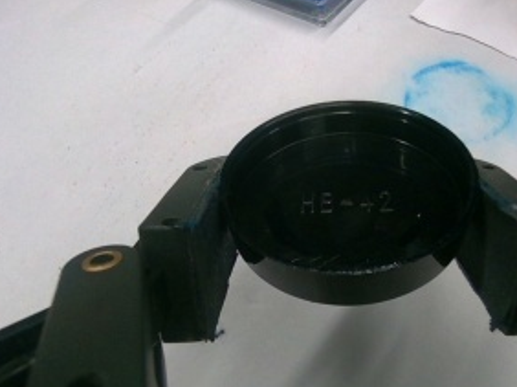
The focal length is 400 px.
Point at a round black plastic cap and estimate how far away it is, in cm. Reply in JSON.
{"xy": [351, 189], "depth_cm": 10.5}
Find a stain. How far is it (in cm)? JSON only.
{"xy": [453, 92], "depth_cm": 17.5}
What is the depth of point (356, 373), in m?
0.125
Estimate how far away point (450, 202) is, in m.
0.097
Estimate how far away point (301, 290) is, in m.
0.083
